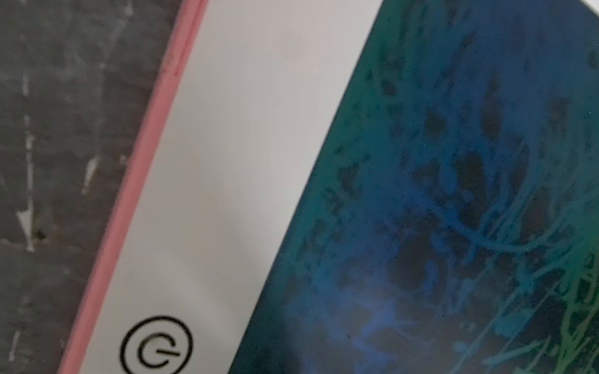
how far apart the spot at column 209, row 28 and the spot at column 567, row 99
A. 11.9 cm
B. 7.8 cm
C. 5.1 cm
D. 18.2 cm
B
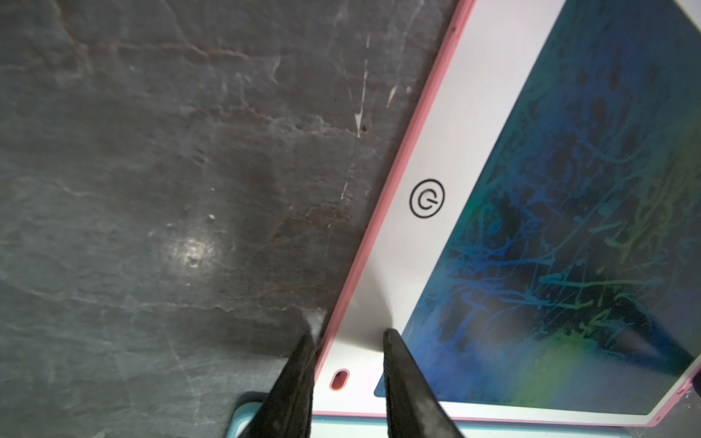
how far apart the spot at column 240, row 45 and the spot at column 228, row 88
1.0 cm
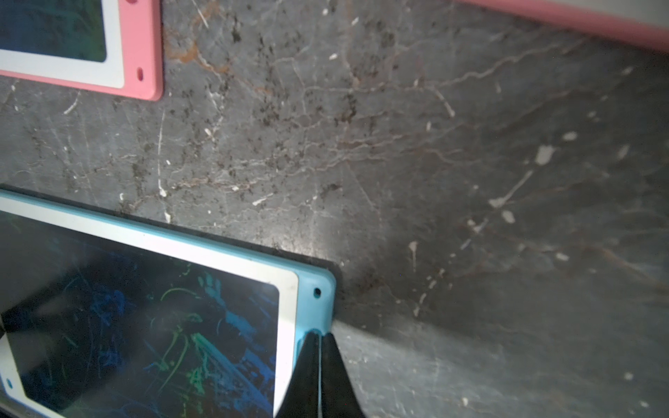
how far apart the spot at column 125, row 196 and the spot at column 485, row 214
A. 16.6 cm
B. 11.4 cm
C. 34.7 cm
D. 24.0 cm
A
